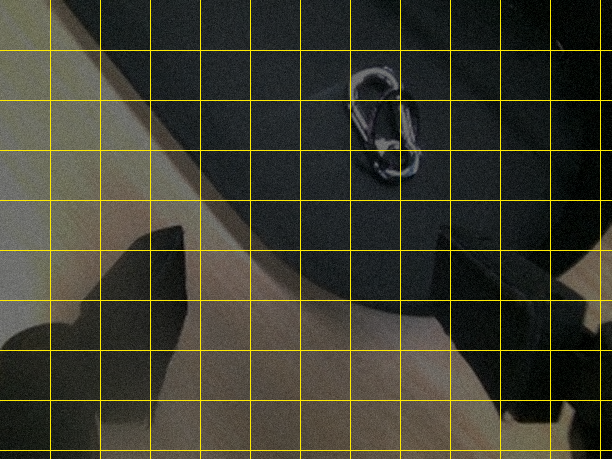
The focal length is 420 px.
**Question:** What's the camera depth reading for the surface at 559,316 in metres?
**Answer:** 0.070 m

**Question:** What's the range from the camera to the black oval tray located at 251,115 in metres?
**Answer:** 0.172 m

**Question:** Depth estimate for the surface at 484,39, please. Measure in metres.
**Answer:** 0.182 m

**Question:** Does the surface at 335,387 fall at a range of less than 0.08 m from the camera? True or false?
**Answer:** false

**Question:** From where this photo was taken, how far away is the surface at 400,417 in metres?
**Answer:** 0.166 m

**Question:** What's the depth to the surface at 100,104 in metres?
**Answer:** 0.170 m

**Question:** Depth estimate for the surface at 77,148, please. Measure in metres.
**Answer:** 0.167 m

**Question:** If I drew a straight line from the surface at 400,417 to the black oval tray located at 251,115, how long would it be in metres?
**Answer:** 0.136 m

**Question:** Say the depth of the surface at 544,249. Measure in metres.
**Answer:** 0.171 m

